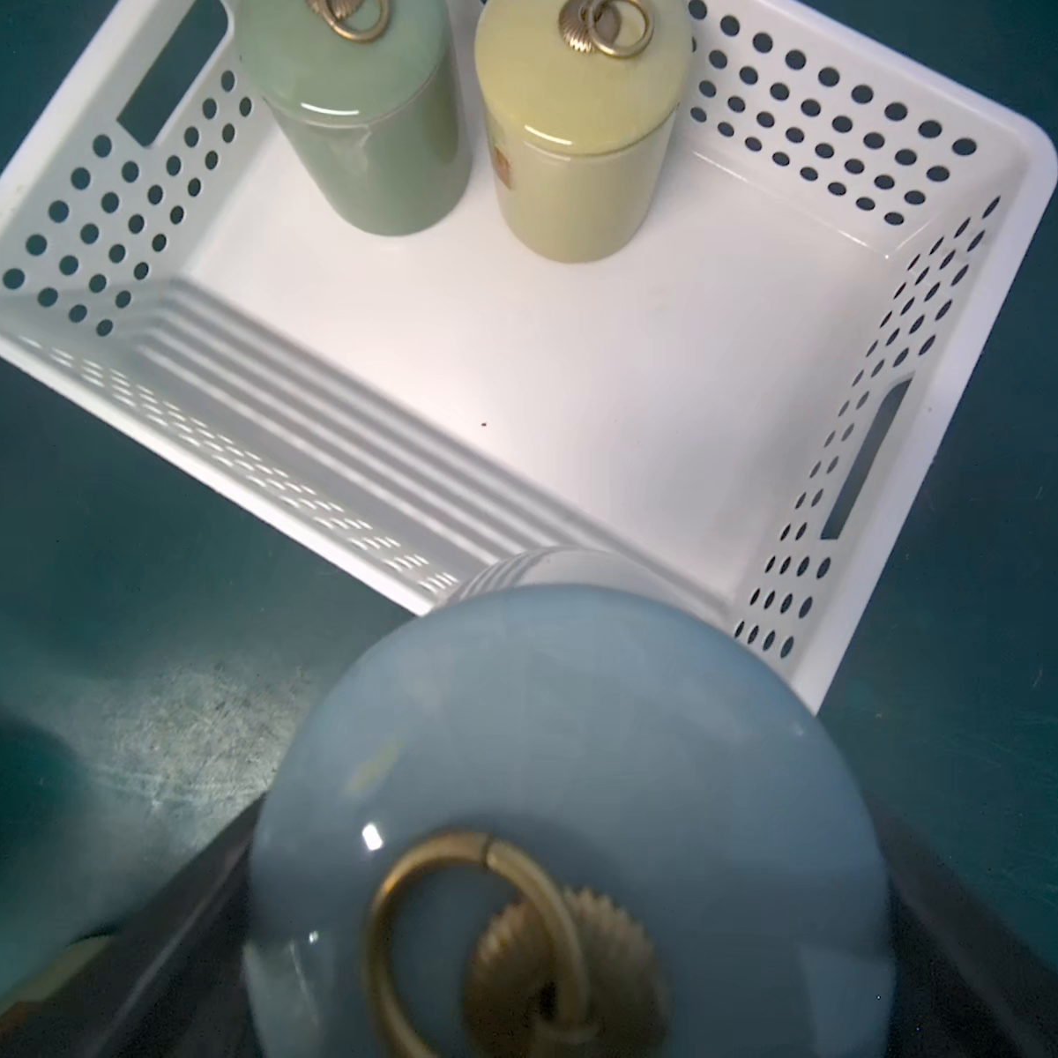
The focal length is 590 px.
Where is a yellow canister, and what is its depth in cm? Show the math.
Position in the image: (578, 63)
Edges: (488, 130), (671, 130)
Size in the image = 671 - 488 = 183 px
True size ≈ 6.8 cm
Distance from the camera = focal length * true size / size in the image = 590 * 6.8 / 183 = 21.9 cm
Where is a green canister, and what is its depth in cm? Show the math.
Position in the image: (350, 63)
Edges: (277, 124), (459, 97)
Size in the image = sqrt((459 - 277)^2 + (124 - 97)^2) = 184 px
True size ≈ 7.0 cm
Distance from the camera = focal length * true size / size in the image = 590 * 7.0 / 184 = 22.4 cm
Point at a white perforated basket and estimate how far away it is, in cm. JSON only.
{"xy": [450, 402], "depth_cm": 29.1}
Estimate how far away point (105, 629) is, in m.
0.280
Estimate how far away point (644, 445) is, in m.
0.290
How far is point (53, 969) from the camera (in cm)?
24.5
